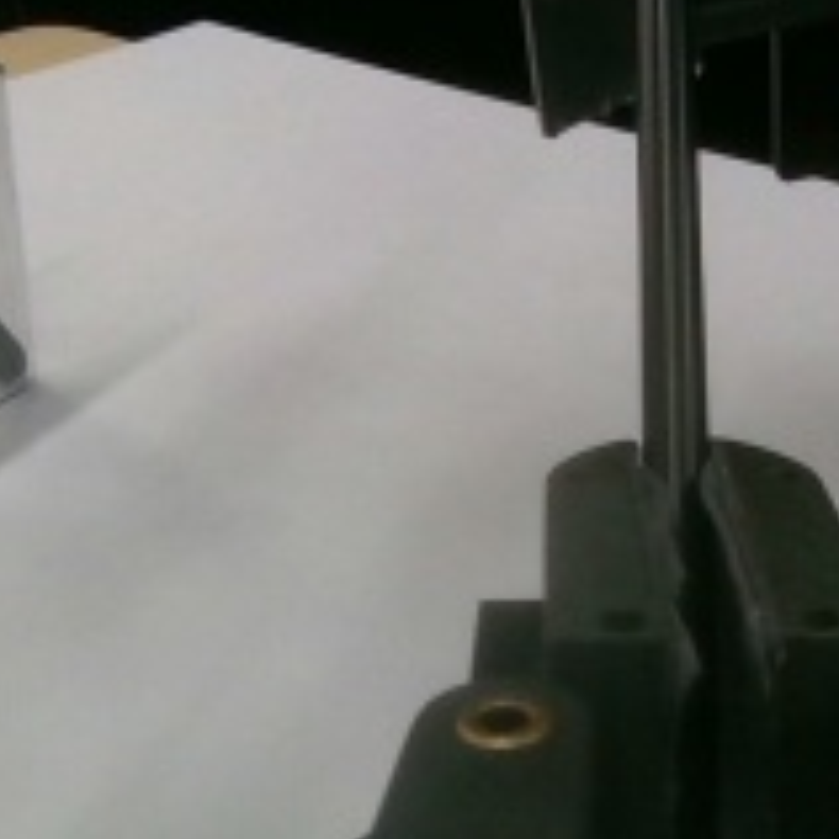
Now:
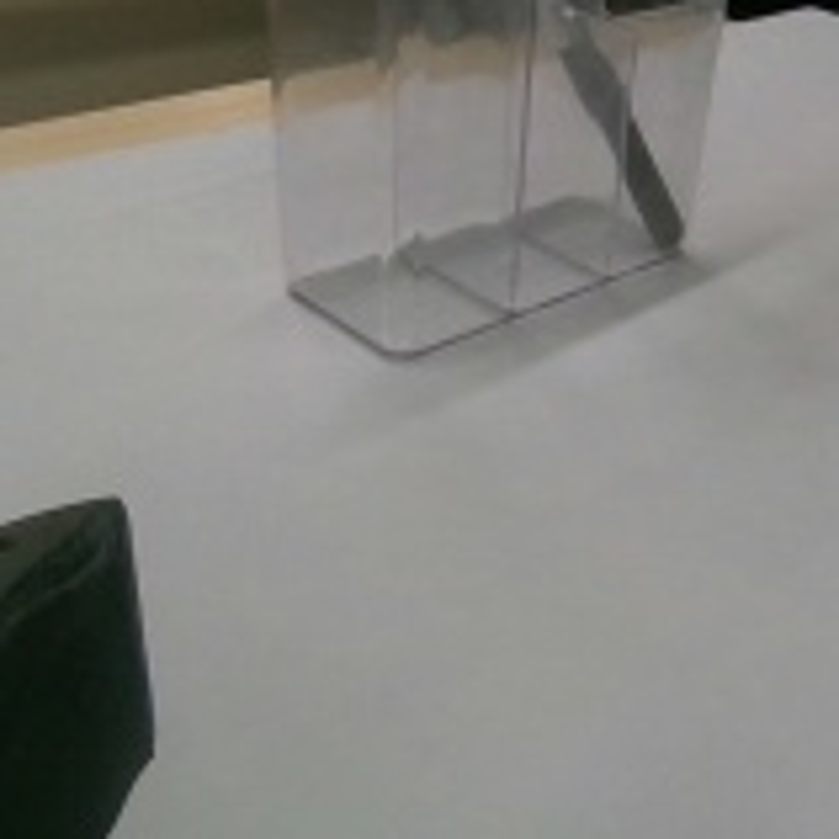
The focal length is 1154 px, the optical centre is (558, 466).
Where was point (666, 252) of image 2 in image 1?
[11, 386]
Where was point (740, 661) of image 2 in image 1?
out of view
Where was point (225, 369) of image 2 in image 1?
out of view
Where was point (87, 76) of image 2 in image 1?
out of view
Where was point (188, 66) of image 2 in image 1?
out of view
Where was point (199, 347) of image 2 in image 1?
out of view
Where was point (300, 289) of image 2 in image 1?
out of view
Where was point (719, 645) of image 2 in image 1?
out of view
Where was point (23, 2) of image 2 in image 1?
out of view
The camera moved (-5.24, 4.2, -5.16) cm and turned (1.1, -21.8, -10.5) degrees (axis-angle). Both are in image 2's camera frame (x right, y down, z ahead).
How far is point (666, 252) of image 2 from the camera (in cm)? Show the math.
Match in image 1: (11, 386)
Lens distortion: small
Corrected for the turn = (11, 386) rotated by (-1.1, 21.8, 10.5) degrees = (503, 364)
Shift in x = 503 - 666 = -163 px
Pixels from centre = 503 - 558 = -55 px
Depth = (focal length · move right - pixels from centre · move ahead) / shift = (1154 · (-5.24) - (-55) · (-5.16)) / (-163) = (-6046.96 - 283.8) / (-163) = -6330.76 / (-163) = 38.8 cm
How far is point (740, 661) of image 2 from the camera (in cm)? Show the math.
Match in image 1: out of view, so can't triangulate
Depth ≈ 23.5 cm
